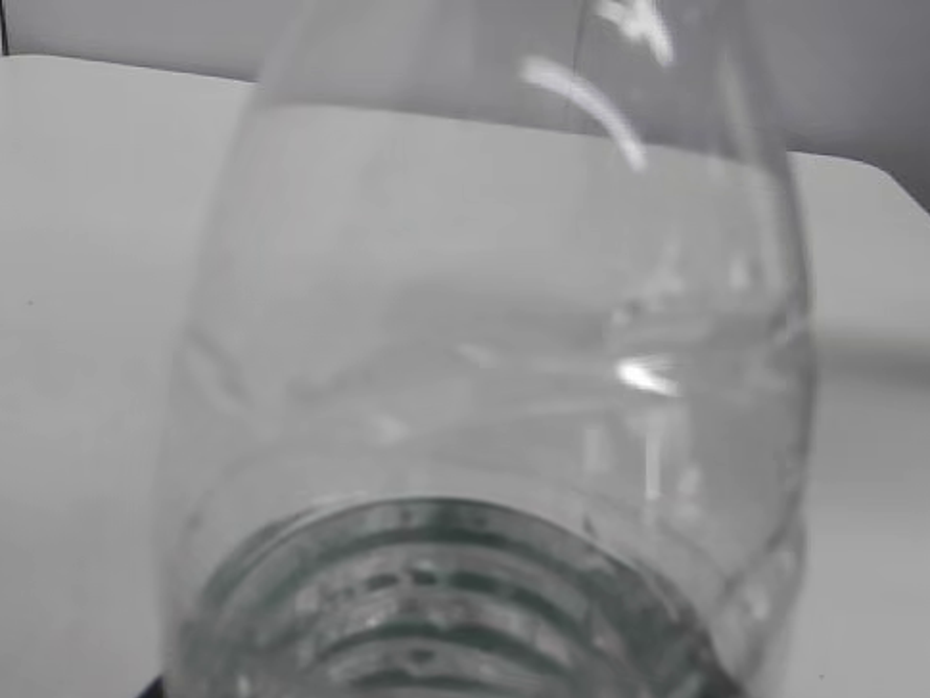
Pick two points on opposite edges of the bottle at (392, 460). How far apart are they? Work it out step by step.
Actual size: about 20.1 cm
Edges: (163, 460), (806, 460)
Size in pixels = 806 - 163 = 643 px
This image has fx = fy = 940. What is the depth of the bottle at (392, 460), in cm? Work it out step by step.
Depth = focal length * actual size / size in pixels = 940 * 20.1 / 643 = 29.4 cm
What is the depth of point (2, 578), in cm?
22.4
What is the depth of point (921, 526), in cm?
27.7
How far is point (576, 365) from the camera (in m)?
0.354
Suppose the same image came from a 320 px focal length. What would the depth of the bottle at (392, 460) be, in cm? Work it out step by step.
Depth = focal length * actual size / size in pixels = 320 * 20.1 / 643 = 10.0 cm
